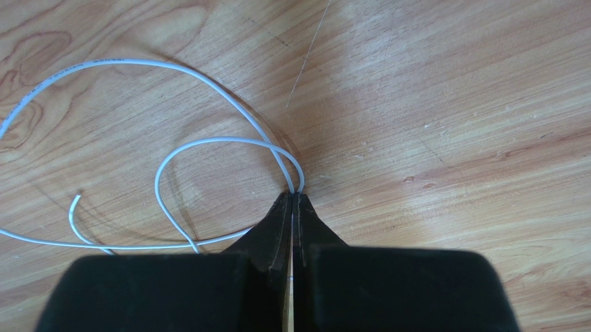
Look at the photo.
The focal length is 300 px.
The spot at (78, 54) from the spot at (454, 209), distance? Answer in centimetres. Straight line: 18.2 centimetres.
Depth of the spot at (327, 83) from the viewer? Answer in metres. 0.116 metres or so.
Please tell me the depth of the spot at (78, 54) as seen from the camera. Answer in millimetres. 111 millimetres or so.
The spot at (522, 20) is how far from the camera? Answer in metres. 0.100 metres or so.
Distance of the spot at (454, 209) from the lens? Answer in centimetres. Estimated at 15.4 centimetres.
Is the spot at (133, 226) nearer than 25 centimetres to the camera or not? yes
